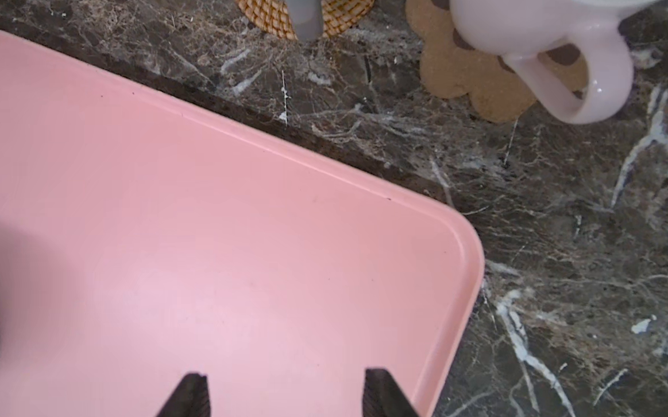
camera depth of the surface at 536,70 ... 20 centimeters
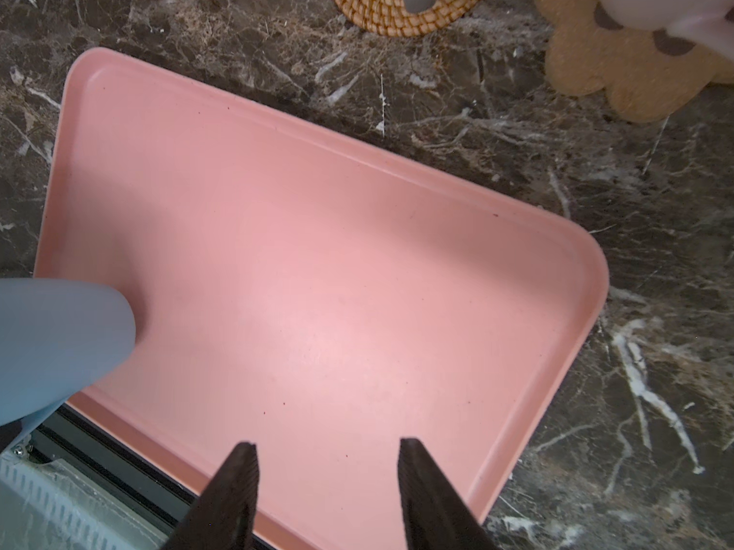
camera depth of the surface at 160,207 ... 23 centimeters
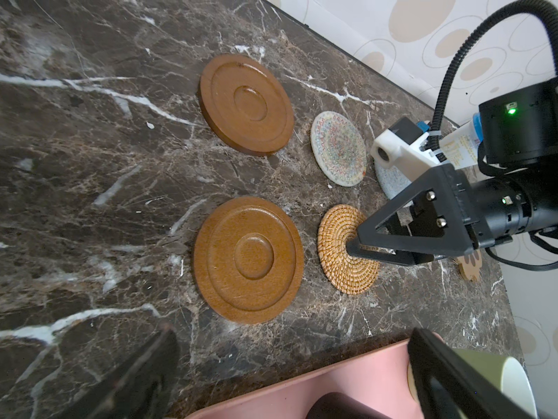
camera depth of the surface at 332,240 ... 28 centimeters
